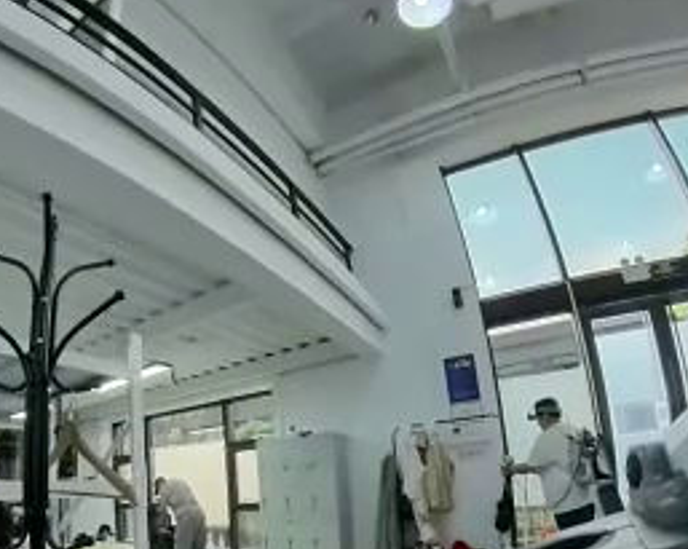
Guess how far point (x=552, y=226) is from the lens. Answer in a sentence.
Point (x=552, y=226) sits about 4.42 metres away.
Taking depth into account, what's the distance between point (x=349, y=488) and point (x=137, y=70)? Tell me briefly.
Roughly 3.89 metres.
Measure how much further back point (x=159, y=405) is relative to point (x=191, y=526). Tell me briefly.
By about 1.18 metres.
Point (x=536, y=333) is how far from the camera? Answer in a sentence.
The depth is 4.14 metres.
